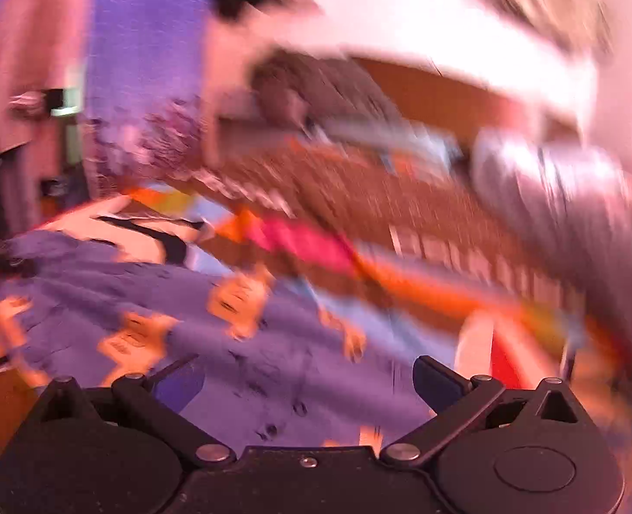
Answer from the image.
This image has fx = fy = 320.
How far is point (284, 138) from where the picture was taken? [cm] 141 cm.
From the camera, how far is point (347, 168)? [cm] 98 cm.
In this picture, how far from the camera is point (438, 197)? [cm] 91 cm.
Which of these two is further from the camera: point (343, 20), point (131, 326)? Point (343, 20).
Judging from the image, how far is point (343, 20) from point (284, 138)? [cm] 96 cm.
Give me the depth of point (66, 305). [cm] 21 cm.
